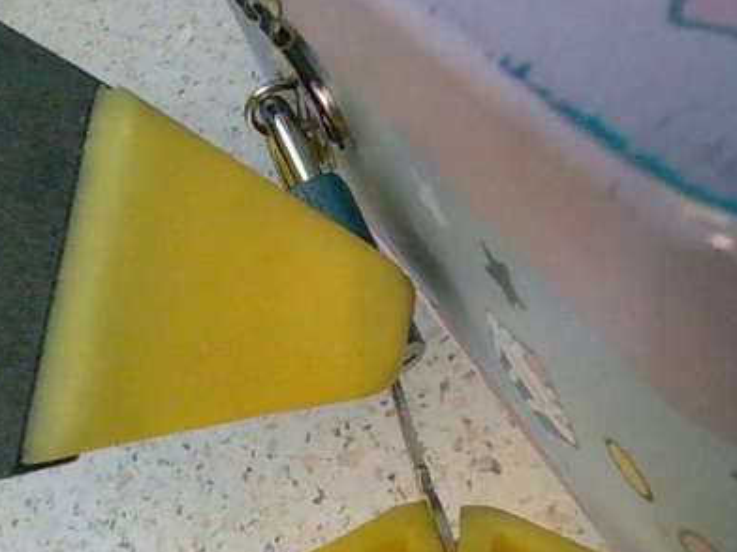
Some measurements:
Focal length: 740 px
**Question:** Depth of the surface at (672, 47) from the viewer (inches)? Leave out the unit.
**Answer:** 1.7

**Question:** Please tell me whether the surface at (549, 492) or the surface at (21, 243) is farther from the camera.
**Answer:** surface at (549, 492)

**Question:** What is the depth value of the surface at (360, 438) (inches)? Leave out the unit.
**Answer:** 7.1

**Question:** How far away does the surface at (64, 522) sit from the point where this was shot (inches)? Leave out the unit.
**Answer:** 8.7

